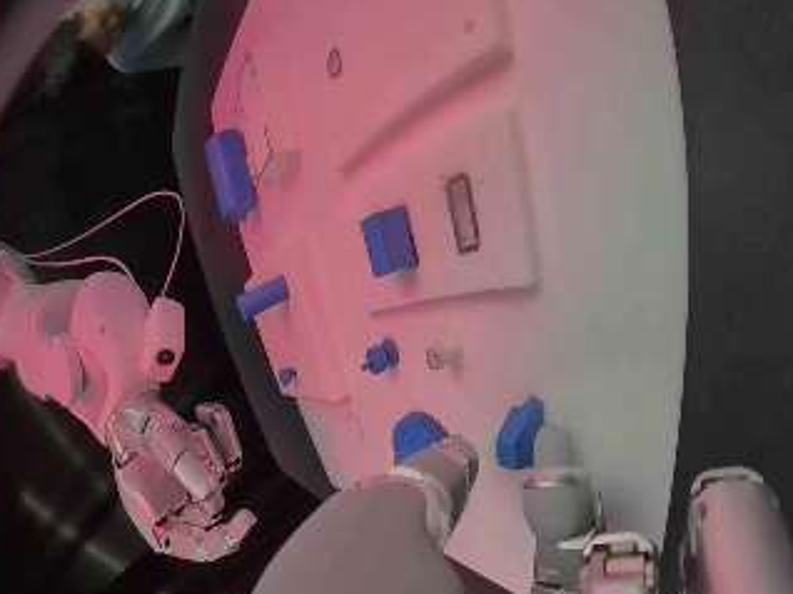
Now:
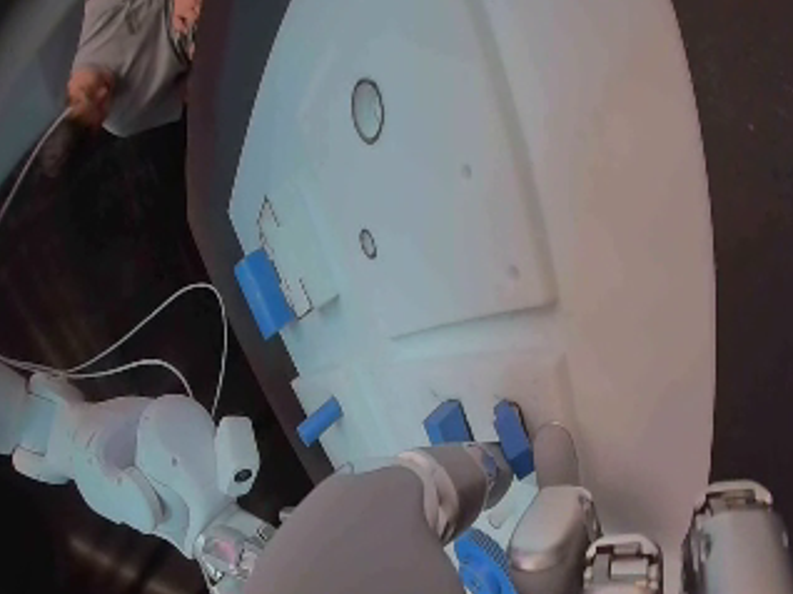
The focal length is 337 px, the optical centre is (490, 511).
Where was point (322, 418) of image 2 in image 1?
[264, 295]
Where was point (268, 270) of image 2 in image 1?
[236, 146]
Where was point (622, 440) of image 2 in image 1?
[585, 201]
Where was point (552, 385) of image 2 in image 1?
[503, 138]
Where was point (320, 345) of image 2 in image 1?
[276, 223]
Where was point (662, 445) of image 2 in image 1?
[633, 194]
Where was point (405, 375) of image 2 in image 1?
[352, 210]
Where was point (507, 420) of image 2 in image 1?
[450, 188]
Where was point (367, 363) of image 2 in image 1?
[318, 220]
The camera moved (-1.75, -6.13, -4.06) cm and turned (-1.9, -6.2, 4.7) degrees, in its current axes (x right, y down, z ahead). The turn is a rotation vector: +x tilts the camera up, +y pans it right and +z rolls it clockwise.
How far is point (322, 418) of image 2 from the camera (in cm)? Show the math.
Match in image 1: (264, 295)
Lens distortion: too large to triangulate
Estimated depth ~ 24.4 cm
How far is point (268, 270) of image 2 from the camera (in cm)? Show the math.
Match in image 1: (236, 146)
Lens distortion: too large to triangulate
Estimated depth ~ 21.3 cm
